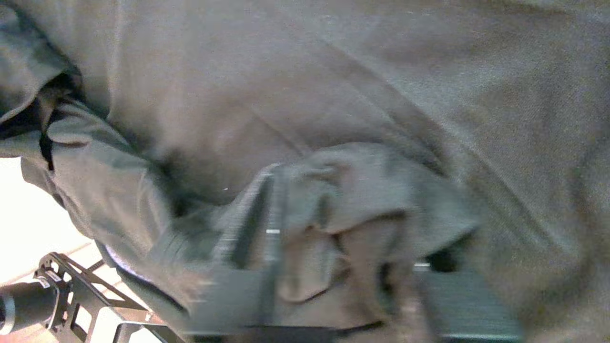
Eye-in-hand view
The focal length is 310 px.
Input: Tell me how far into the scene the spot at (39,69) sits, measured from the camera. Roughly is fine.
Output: roughly 28 centimetres
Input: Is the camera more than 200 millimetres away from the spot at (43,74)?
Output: yes
